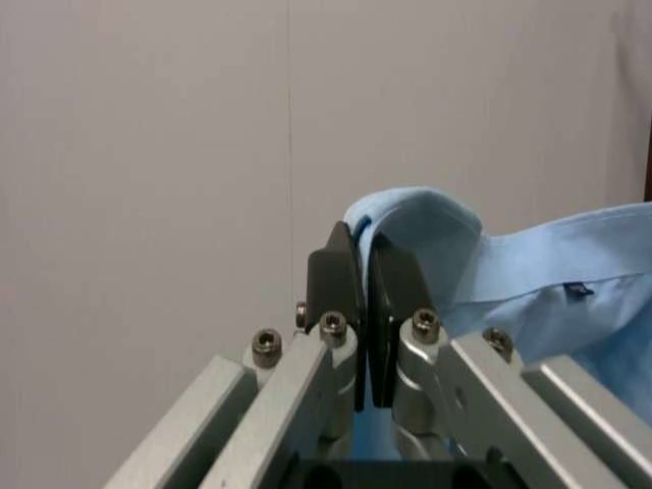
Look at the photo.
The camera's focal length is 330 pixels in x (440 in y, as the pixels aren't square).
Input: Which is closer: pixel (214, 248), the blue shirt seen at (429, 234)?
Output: blue shirt seen at (429, 234)
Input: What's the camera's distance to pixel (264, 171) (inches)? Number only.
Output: 18.5
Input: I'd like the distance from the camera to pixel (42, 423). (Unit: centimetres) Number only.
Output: 52.9
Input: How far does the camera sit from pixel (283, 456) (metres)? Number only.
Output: 0.062
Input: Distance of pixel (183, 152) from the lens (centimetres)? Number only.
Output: 45.7
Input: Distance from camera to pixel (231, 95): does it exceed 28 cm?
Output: yes
